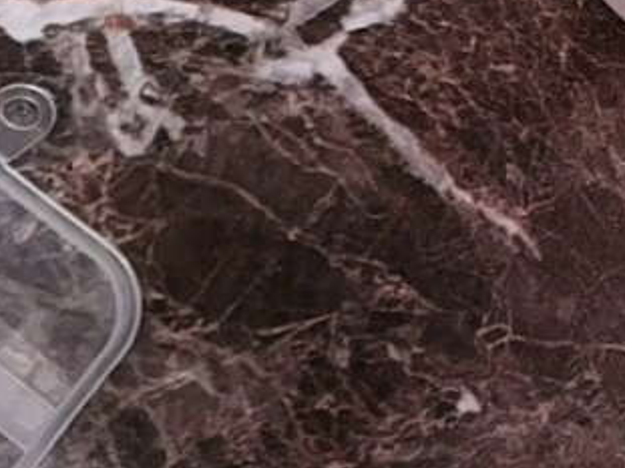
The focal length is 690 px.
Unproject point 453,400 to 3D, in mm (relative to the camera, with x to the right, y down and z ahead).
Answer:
(23, 26, 105)

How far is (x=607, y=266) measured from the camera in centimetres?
11.0

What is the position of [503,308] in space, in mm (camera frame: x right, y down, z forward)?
(31, 11, 107)

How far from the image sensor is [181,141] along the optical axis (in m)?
0.101

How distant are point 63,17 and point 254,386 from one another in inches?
2.53

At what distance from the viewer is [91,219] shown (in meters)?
0.098

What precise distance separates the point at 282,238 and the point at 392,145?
0.073 feet

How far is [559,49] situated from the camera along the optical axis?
0.110m

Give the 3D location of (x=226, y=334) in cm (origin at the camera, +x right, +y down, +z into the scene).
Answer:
(-1.3, 1.5, 10.1)

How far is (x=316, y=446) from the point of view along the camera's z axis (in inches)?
4.02

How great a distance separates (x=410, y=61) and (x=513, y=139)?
0.067 ft

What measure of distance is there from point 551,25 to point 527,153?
23mm

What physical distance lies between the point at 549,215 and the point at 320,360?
4.4 cm

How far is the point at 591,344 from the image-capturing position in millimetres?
109

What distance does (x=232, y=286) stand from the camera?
3.98 inches

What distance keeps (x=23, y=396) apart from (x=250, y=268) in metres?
0.040

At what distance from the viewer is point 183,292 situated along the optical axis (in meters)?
0.100

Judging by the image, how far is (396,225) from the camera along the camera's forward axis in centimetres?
10.5
